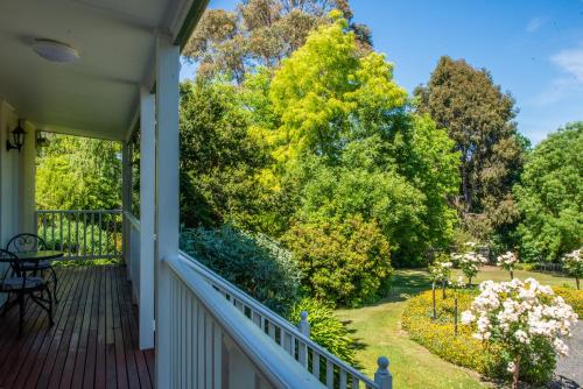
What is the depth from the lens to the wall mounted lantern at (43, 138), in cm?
622.1
